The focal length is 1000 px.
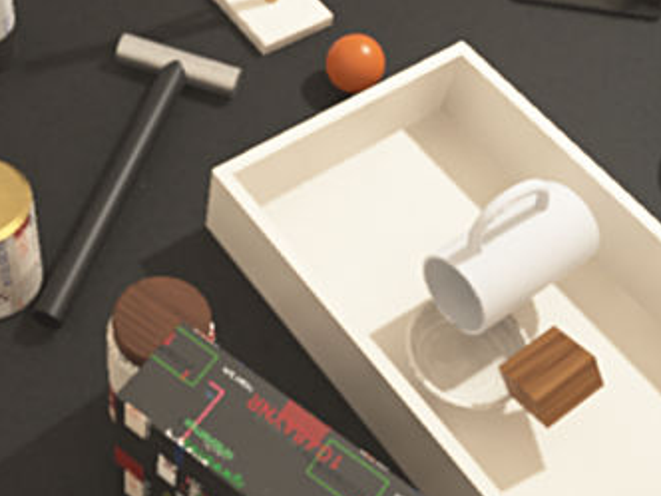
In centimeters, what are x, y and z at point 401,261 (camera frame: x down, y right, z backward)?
(1.1, 5.6, -81.9)

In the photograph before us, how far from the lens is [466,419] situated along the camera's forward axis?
2.474ft

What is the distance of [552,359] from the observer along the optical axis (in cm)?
70.9

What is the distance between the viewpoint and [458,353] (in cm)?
77.8

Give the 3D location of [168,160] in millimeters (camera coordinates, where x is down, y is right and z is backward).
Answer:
(-75, -138, -839)

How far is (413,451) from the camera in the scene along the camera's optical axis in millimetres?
699

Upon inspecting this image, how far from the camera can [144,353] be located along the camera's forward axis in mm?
592

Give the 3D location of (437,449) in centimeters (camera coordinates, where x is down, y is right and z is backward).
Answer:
(13.1, 6.8, -66.9)

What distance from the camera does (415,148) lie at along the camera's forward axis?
88.6cm

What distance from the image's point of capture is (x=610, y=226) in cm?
81.8

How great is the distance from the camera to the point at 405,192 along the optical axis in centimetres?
85.8

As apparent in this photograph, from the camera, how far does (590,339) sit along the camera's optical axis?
81.0 centimetres
